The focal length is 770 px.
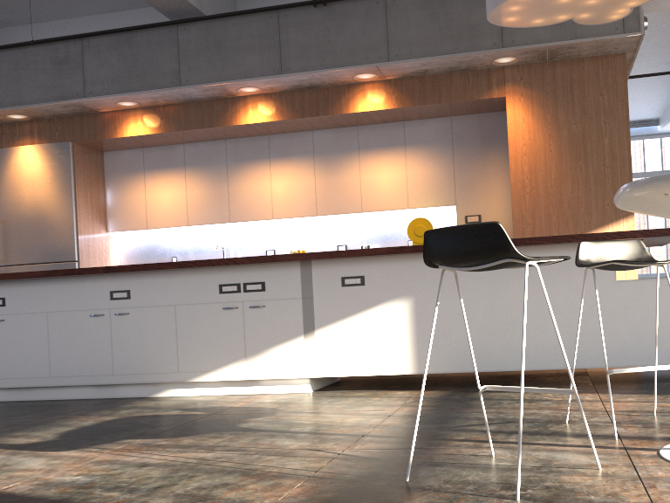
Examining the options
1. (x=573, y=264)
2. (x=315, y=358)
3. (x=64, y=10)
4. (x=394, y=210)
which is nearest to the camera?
(x=573, y=264)

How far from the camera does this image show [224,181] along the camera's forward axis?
844 cm

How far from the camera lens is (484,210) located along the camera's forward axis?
7677 millimetres

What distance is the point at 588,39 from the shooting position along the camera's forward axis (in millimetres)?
6488

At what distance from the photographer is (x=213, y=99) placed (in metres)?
7.91

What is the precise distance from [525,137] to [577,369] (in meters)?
2.31

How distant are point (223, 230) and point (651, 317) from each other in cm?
513

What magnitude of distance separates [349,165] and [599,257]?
4.84 metres

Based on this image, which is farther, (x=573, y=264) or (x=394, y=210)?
(x=394, y=210)

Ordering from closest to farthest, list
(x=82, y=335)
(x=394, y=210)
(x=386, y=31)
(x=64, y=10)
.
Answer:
(x=82, y=335) < (x=386, y=31) < (x=394, y=210) < (x=64, y=10)

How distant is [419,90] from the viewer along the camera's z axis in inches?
290

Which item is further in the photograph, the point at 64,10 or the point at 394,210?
the point at 64,10

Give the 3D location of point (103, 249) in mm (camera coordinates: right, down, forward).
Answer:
(-2536, -16, 8684)

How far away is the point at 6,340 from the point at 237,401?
205 centimetres

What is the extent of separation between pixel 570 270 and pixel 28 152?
19.6 feet

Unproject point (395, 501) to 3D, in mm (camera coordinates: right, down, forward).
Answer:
(180, 745, 2256)

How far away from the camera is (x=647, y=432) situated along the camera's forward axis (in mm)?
3083

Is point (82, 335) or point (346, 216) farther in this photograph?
point (346, 216)

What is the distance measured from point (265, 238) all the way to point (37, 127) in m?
2.63

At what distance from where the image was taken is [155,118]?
8.09 meters

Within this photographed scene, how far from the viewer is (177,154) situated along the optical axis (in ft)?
28.2

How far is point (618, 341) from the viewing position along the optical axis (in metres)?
4.77

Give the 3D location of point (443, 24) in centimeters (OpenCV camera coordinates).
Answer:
(95, -197, 683)
